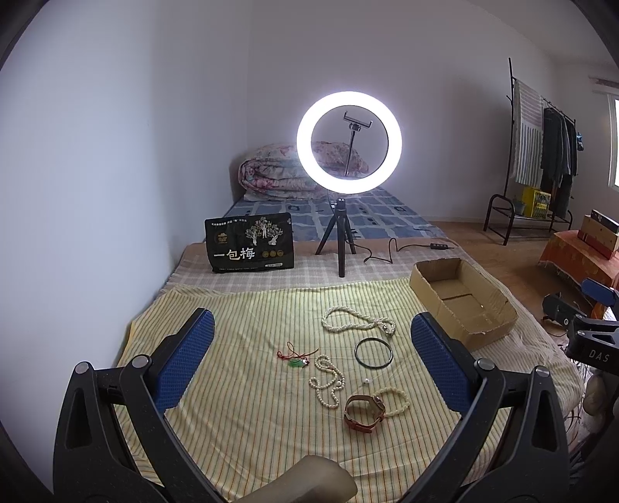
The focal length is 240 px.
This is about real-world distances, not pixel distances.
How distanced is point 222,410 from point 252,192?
1172 millimetres

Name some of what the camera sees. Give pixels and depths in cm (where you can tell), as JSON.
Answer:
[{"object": "black printed bag", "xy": [250, 242], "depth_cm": 61.2}, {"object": "tripod", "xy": [348, 143]}, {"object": "brown-strap watch", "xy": [364, 413], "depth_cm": 27.7}, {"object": "thin pearl strand", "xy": [329, 387]}, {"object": "twisted pearl necklace", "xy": [358, 321]}, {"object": "yellow striped cloth", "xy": [252, 310], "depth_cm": 48.4}]

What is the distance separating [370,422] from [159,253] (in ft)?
1.997

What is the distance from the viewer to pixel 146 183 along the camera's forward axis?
1.540ft

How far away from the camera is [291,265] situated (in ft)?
2.121

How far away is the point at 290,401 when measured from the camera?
0.299 metres

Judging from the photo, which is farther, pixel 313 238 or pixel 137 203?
pixel 313 238

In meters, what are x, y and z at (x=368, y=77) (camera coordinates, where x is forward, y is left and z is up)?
(1.447, -0.441, 1.268)

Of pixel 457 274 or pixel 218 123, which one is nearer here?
pixel 457 274

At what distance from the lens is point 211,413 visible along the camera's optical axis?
263 millimetres

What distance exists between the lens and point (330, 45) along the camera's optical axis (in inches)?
52.11

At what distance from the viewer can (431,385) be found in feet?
0.988

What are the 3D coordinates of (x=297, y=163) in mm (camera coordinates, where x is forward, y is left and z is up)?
(1244, 68, 441)

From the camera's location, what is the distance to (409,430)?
237mm

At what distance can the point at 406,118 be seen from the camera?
1.594 meters

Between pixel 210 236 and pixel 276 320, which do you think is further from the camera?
pixel 210 236

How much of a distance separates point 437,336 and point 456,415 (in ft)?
1.048

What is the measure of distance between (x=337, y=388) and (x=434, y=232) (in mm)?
835
